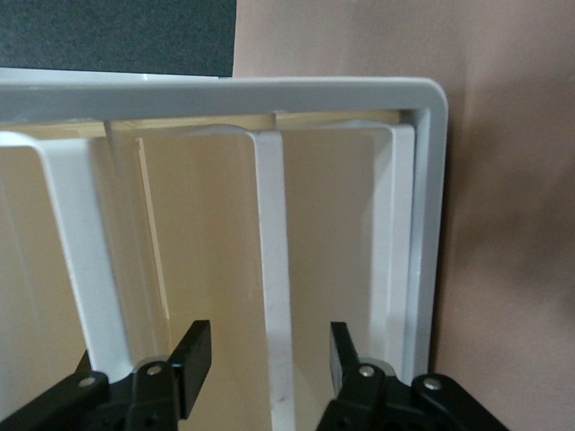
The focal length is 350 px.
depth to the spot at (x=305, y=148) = 27 cm
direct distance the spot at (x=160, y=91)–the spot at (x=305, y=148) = 16 cm
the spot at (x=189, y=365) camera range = 13 cm
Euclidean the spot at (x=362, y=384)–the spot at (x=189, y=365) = 6 cm
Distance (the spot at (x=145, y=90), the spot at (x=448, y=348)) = 19 cm
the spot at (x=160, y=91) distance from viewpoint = 12 cm
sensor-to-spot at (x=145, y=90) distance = 11 cm
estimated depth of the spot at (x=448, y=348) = 18 cm
